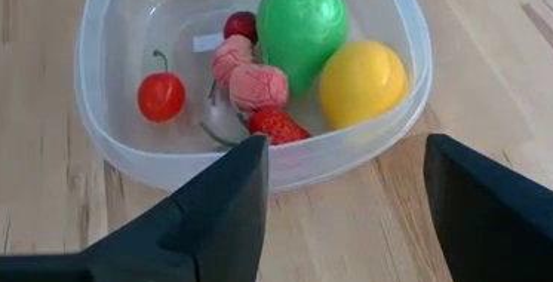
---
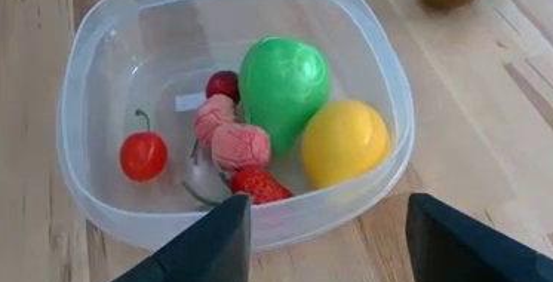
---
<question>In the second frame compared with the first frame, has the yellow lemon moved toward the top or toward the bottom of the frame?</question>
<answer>toward the bottom</answer>
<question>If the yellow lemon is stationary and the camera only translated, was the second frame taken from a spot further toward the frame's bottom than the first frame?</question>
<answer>no</answer>
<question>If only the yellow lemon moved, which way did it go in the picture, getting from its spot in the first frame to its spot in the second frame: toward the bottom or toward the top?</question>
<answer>toward the bottom</answer>
